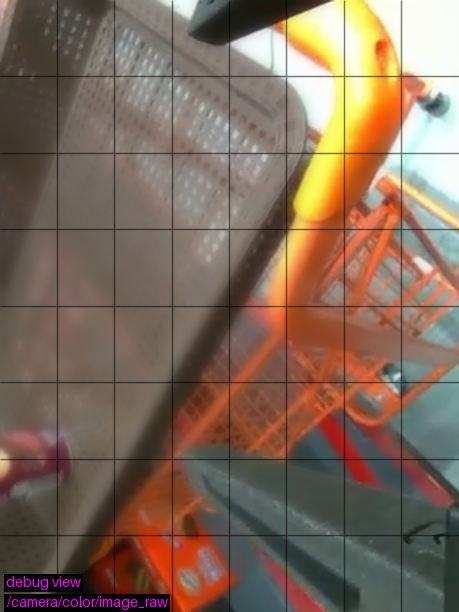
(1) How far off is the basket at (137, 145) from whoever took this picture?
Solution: Looks like 44.7 cm.
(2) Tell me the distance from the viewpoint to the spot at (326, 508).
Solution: It's 9.1 cm away.
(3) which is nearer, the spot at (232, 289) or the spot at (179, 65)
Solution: The spot at (232, 289) is nearer.
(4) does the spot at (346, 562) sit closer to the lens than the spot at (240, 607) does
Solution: yep
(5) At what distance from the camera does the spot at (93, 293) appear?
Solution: Looks like 49.4 cm.
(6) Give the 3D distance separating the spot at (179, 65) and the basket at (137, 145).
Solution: Best guess: 7.6 cm.
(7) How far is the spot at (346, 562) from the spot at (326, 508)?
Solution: About 1.2 cm, straight-line.
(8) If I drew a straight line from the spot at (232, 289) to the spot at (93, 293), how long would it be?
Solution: 22.7 cm or so.
